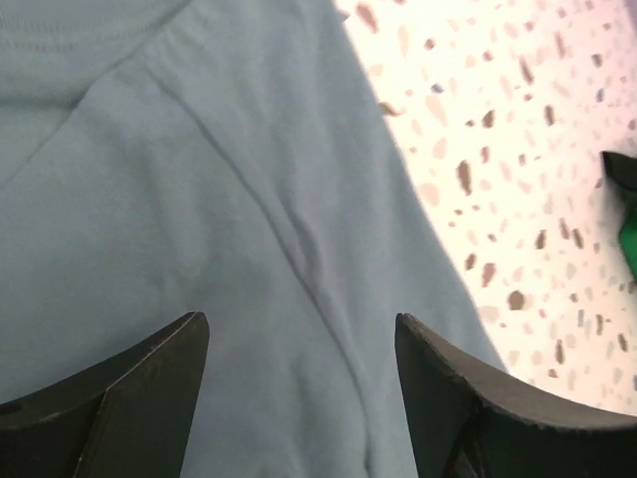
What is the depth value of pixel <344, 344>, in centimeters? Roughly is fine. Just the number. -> 23
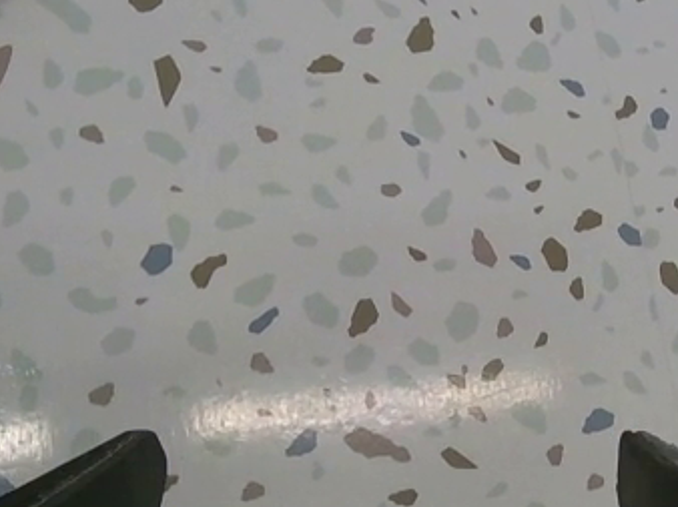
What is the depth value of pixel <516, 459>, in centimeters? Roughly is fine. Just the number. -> 36
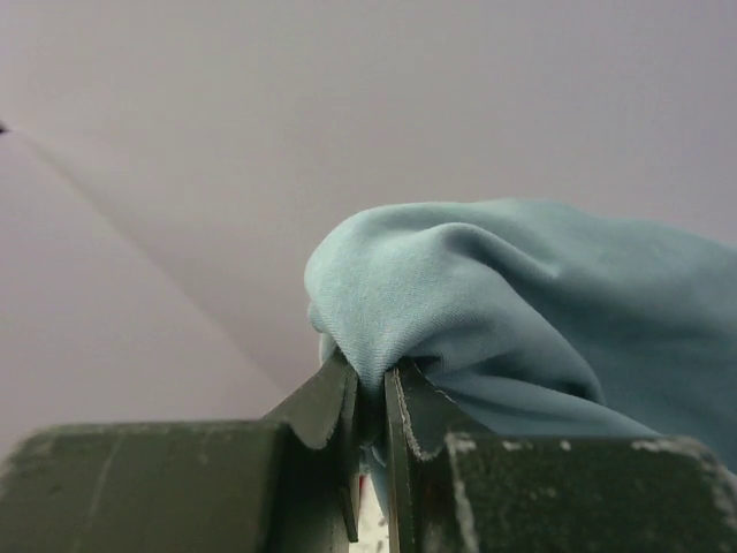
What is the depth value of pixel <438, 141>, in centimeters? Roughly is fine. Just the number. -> 62
